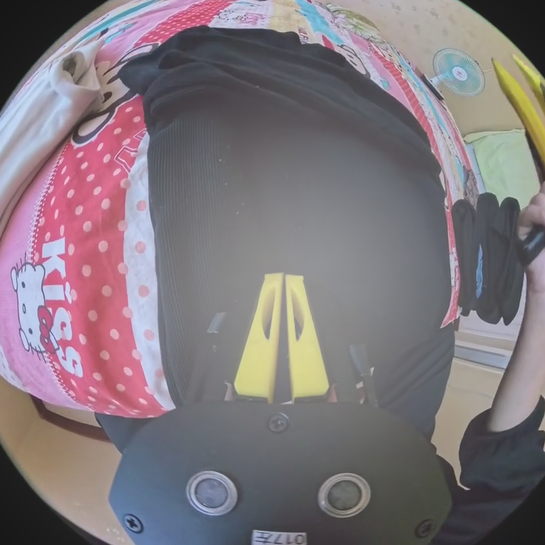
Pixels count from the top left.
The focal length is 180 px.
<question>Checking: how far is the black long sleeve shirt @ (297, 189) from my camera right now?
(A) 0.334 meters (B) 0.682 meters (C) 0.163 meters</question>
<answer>C</answer>
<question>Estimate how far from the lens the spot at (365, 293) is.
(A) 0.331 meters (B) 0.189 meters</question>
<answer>B</answer>
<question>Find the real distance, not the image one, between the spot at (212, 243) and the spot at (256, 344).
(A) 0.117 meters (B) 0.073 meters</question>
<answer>B</answer>
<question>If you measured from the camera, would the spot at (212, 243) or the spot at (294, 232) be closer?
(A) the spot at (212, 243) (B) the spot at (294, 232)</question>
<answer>A</answer>
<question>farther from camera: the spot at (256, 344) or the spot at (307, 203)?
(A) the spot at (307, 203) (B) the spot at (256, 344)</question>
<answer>A</answer>
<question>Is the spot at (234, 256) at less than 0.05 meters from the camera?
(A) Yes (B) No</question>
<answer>B</answer>
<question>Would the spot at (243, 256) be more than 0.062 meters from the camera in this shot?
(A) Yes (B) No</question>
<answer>A</answer>
